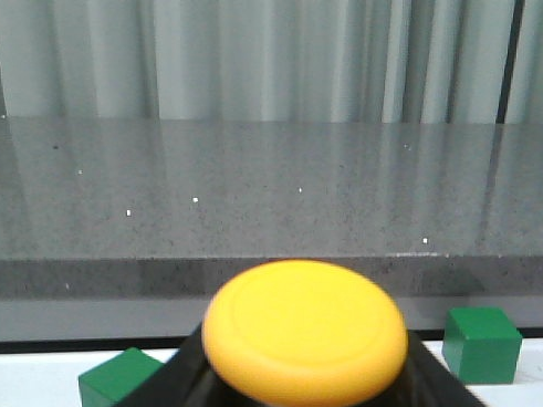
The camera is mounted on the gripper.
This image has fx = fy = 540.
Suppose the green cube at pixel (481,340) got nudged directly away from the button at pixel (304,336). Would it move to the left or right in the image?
Right
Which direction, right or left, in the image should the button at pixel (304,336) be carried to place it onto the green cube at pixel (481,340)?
Right
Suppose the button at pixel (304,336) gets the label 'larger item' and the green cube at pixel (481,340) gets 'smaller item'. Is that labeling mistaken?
Yes
